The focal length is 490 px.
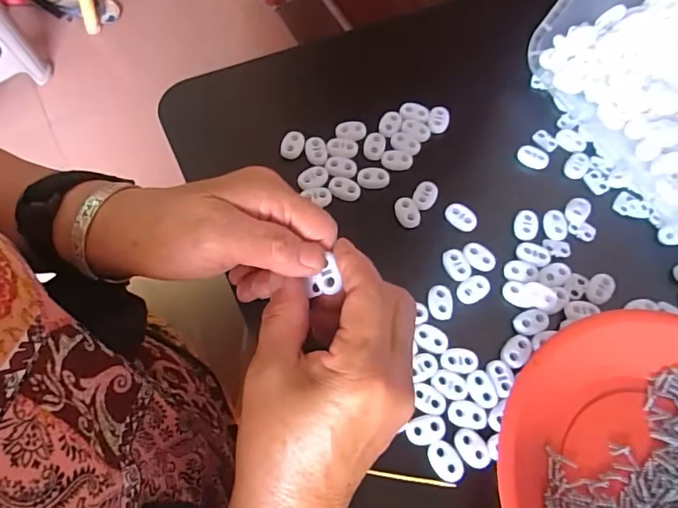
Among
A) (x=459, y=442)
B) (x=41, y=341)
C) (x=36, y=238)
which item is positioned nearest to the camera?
(x=41, y=341)

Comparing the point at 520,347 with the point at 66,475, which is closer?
the point at 66,475

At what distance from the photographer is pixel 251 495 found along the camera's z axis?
0.679 feet

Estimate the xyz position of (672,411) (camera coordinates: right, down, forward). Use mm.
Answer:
(201, 95, 301)

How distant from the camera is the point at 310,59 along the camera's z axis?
0.496m

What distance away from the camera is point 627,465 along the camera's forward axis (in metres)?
0.284

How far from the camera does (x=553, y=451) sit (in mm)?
285

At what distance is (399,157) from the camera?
360 millimetres

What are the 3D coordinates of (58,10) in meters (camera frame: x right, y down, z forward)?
(-0.809, -0.702, 1.407)

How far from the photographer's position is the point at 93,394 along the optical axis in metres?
0.230

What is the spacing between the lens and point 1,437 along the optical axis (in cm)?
17.2

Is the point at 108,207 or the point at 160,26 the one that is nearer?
the point at 108,207

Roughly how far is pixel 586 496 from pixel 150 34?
1.592 meters

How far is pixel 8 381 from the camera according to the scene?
18.5 centimetres

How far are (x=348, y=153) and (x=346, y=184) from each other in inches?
1.06

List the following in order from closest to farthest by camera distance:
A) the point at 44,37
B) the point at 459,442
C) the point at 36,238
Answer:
the point at 36,238 < the point at 459,442 < the point at 44,37

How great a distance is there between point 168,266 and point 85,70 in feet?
4.769

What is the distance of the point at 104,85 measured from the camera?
1.421 m

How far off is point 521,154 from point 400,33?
17.6 centimetres

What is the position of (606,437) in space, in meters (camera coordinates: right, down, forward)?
(0.157, 0.108, 0.291)

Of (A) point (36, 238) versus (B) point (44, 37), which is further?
(B) point (44, 37)

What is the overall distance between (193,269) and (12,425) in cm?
9.2

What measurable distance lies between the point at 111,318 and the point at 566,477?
275mm
